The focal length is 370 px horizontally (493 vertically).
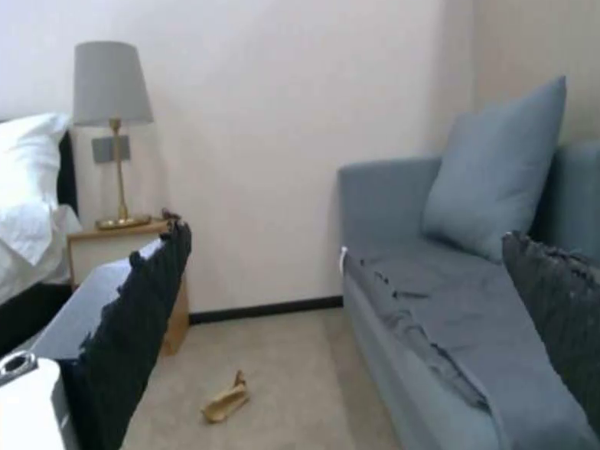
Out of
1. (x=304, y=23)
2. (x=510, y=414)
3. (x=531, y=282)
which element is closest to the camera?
(x=531, y=282)

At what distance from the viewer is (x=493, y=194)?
126.3cm

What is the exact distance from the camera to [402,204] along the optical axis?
1.813 metres

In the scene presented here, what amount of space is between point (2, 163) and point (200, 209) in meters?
0.821

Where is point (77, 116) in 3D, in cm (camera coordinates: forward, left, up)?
(158.2, 92.1, 33.7)

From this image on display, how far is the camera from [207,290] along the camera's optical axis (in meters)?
1.975

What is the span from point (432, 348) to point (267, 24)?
1561 mm

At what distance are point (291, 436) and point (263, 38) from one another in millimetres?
1432

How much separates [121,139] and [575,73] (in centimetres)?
197.7

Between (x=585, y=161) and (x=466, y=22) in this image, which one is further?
(x=466, y=22)

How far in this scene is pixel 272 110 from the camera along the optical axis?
6.358 feet

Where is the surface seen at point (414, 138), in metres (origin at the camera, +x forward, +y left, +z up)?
(1.978, -0.614, 0.349)

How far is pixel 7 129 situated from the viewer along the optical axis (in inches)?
67.42

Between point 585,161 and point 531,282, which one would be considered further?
point 585,161

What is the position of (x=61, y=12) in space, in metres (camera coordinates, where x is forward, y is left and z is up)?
(1.824, 1.130, 0.757)

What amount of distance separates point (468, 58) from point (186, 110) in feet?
4.884

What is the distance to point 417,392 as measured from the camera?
2.494ft

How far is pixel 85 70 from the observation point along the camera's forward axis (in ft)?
5.116

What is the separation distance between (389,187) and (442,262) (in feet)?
1.921

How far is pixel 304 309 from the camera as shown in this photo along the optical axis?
2024 mm

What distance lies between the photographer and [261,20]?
74.27 inches

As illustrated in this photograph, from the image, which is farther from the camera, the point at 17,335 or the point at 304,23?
the point at 304,23

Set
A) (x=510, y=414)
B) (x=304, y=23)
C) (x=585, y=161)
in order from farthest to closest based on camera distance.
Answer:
(x=304, y=23) > (x=585, y=161) > (x=510, y=414)
